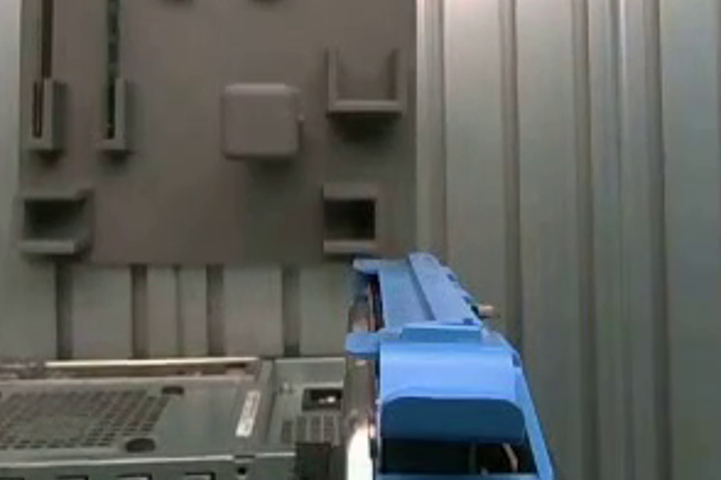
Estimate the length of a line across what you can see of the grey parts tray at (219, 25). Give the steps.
True span ≈ 20.3 cm
Edge pixels: (22, 56), (412, 61)
Span in the image = sqrt((412 - 22)^2 + (61 - 56)^2) = 390 px
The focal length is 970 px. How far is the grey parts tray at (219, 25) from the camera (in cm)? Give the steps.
Distance = focal length * true span / span in the image = 970 * 20.3 / 390 = 50.5 cm
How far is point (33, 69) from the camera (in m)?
0.502
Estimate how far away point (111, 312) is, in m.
0.510
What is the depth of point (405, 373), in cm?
11.9
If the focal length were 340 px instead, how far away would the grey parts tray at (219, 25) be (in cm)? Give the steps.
Distance = focal length * true span / span in the image = 340 * 20.3 / 390 = 17.7 cm
